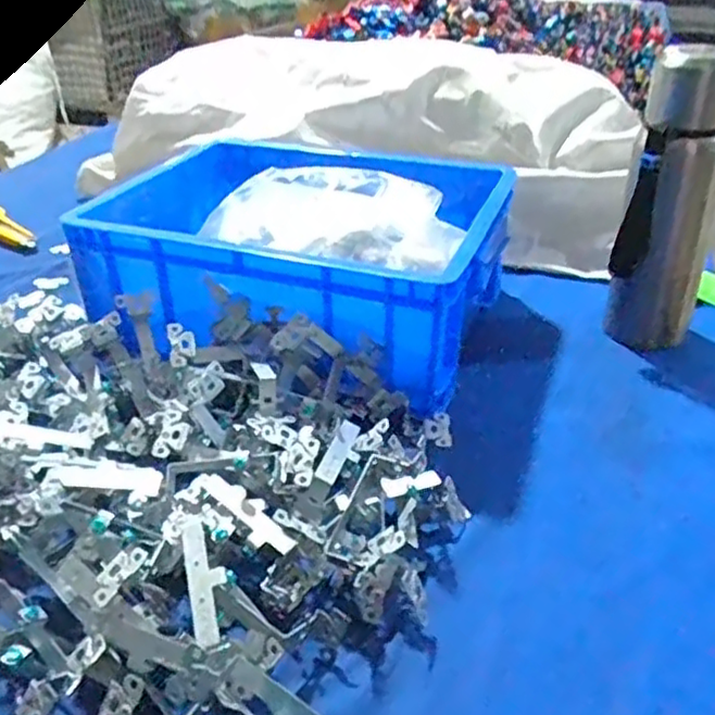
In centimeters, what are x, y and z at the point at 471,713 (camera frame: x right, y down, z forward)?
(5.8, 18.1, 36.5)

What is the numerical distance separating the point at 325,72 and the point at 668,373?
544 mm

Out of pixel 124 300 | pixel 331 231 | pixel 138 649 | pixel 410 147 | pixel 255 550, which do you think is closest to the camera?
pixel 138 649

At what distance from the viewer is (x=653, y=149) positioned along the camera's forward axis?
0.573 m

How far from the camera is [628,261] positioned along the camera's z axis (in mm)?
632

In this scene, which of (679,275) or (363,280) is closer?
(363,280)

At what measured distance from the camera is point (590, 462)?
553mm

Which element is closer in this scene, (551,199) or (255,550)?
(255,550)

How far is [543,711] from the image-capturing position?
369 mm

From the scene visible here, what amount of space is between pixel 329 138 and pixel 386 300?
0.404 m

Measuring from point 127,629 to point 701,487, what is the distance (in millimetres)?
390

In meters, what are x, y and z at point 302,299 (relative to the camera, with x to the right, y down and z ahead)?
(-0.042, -0.044, 0.548)

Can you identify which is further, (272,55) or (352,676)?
(272,55)

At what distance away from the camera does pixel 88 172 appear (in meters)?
0.968

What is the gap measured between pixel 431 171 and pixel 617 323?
0.759 feet

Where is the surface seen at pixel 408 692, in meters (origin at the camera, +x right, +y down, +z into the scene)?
(0.026, 0.175, 0.374)

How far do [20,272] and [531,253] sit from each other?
56.5 cm

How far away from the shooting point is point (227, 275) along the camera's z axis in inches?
22.01

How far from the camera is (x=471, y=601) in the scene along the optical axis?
0.426 meters

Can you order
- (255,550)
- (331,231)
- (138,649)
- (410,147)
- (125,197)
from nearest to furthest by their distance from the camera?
(138,649) < (255,550) < (331,231) < (125,197) < (410,147)

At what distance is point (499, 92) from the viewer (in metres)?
0.828

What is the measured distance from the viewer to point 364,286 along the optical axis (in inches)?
20.52

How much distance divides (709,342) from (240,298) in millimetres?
432
